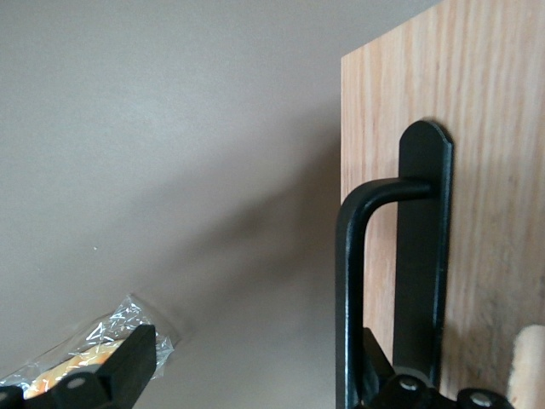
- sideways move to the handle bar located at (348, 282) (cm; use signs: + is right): 3.9
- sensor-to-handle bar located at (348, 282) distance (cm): 12.3
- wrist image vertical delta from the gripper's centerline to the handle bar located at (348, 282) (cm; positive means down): -3.1
